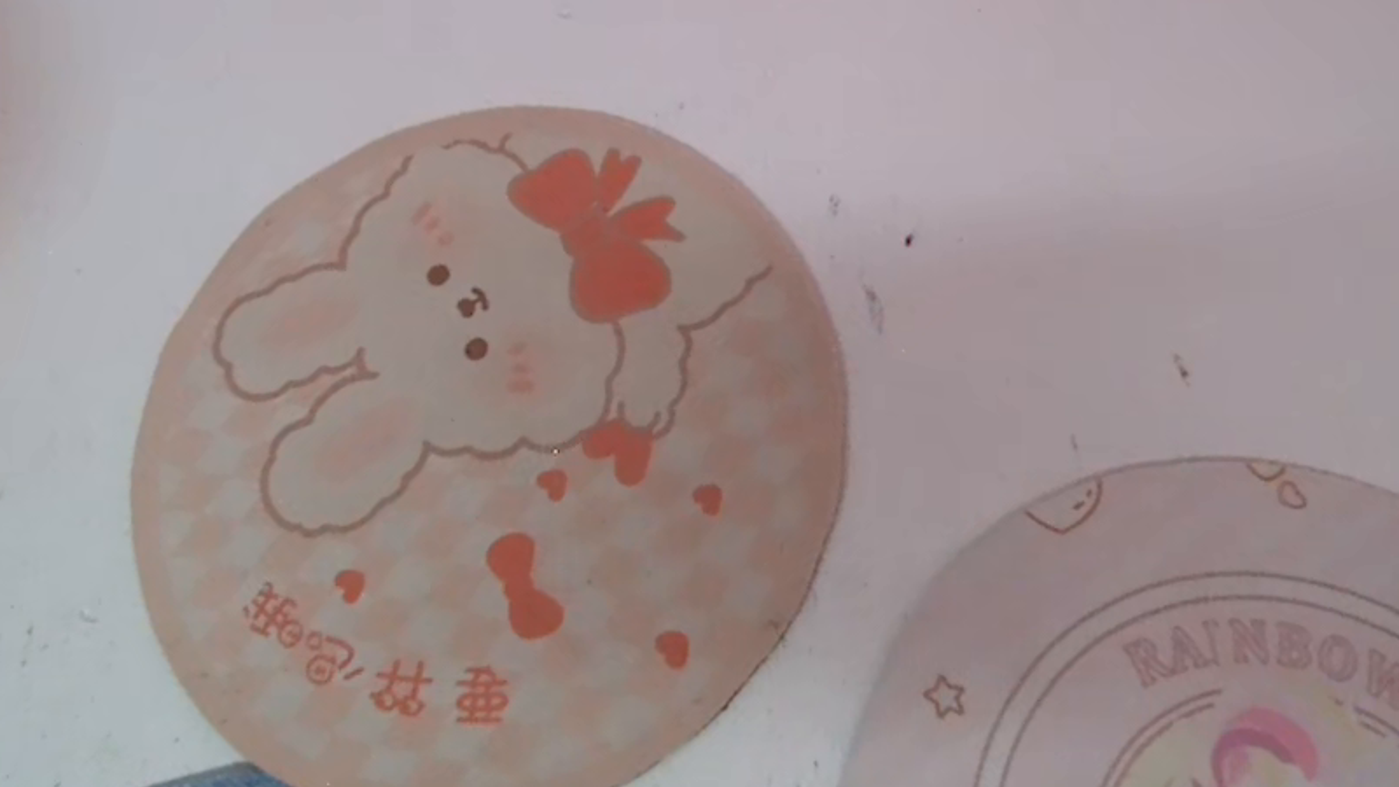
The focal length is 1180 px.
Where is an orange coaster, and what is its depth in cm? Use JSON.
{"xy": [492, 445], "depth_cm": 29.1}
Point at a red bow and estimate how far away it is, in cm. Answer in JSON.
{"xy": [619, 284], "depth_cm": 30.9}
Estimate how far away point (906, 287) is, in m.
0.302
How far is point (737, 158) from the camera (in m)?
0.325
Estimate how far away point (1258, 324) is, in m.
0.289
